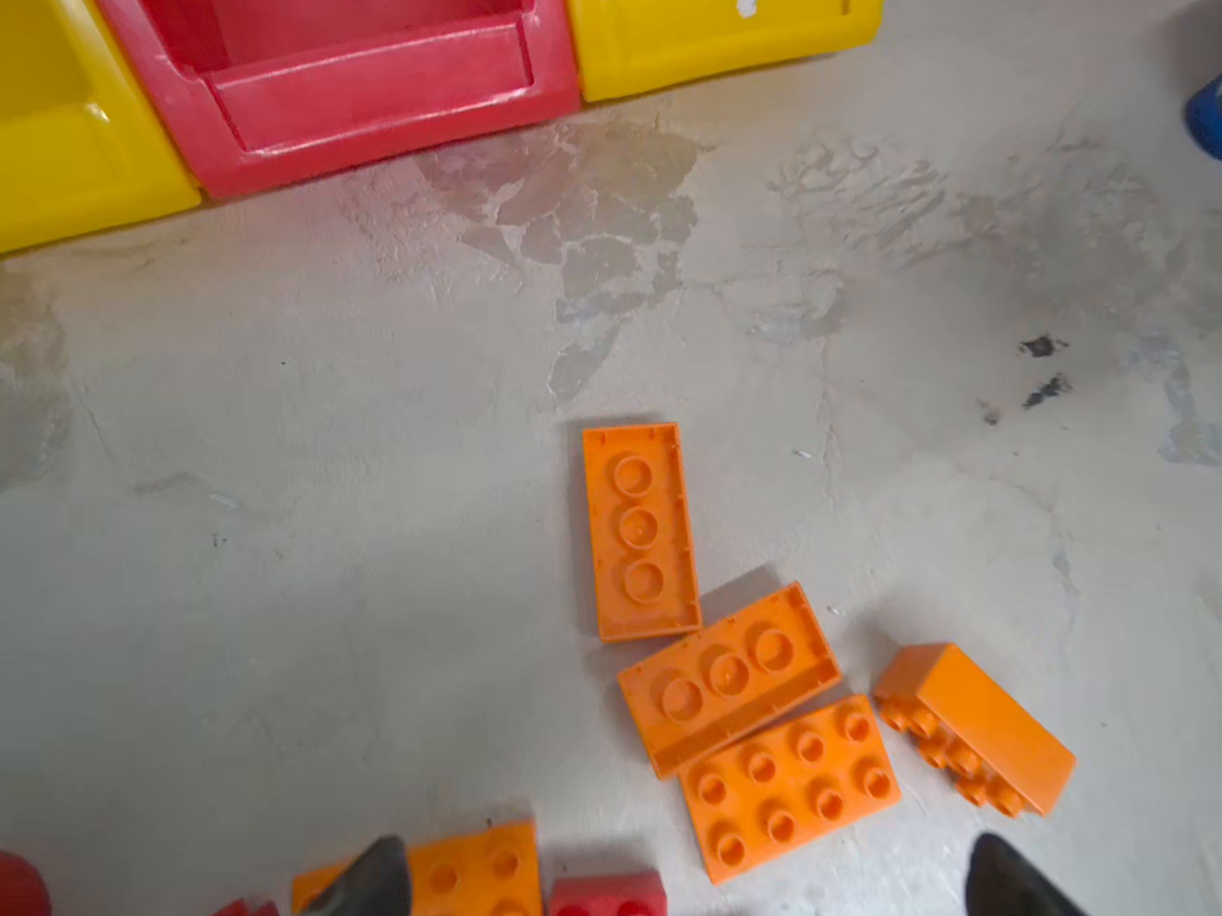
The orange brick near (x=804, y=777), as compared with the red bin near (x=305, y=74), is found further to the right in the image.
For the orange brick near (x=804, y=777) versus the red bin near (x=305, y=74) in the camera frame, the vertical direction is down.
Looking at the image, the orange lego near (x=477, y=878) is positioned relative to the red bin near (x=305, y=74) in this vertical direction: down.
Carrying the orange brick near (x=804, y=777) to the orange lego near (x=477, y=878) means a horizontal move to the left in the frame.
